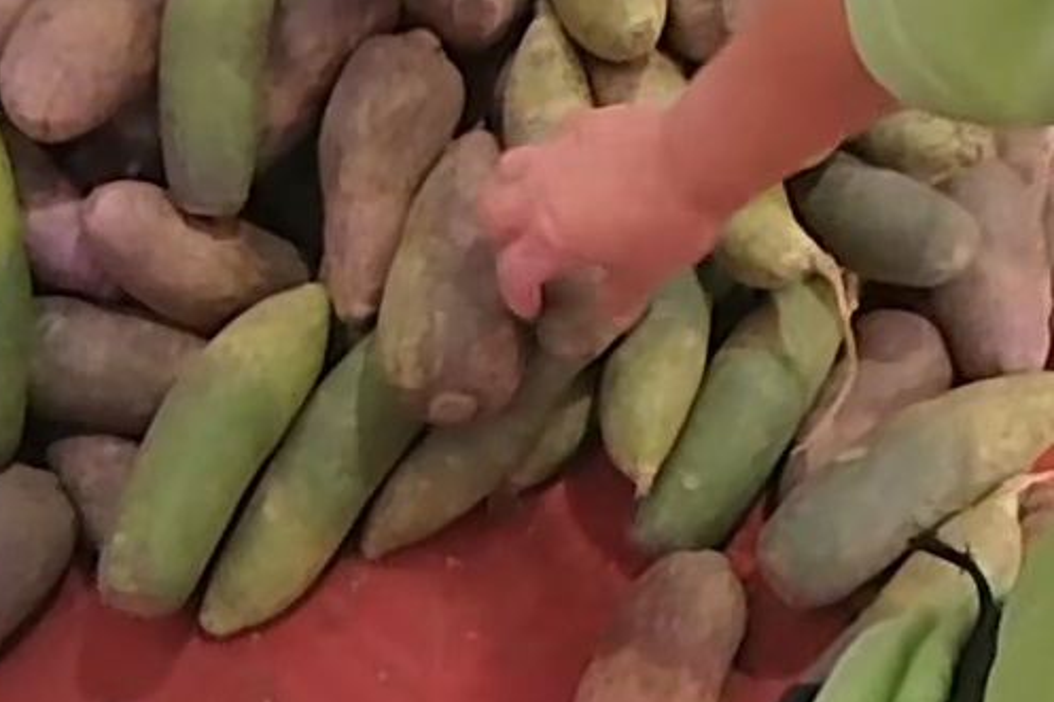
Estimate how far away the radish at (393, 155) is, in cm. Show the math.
Edges: (439, 39), (329, 290)
Physical span ≈ 14.8 cm
Span in the image = √((439 − 329)² + (290 − 39)²) = 274 px
Focal length ≈ 1260 px
Distance from the camera = focal length × physical span / span in the image = 1260 × 14.8 / 274 = 68.1 cm
